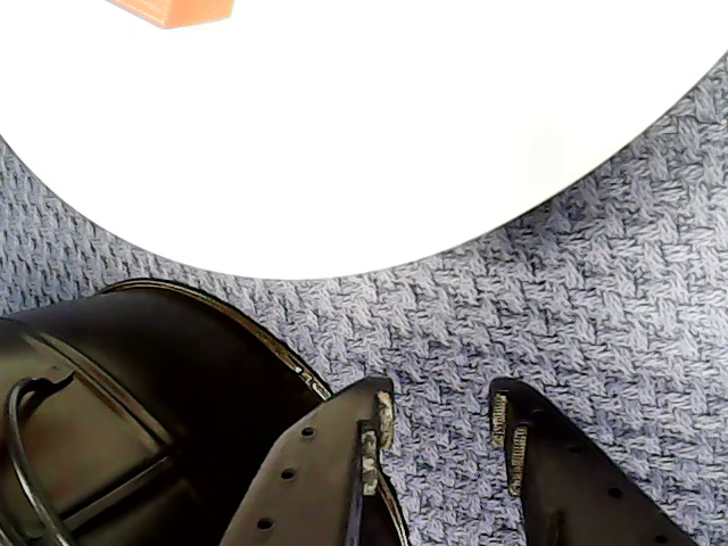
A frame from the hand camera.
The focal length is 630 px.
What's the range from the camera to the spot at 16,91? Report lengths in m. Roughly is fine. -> 0.13 meters.
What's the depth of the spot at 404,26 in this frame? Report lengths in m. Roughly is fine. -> 0.12 meters.
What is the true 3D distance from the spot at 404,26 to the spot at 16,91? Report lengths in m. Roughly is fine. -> 0.11 meters.
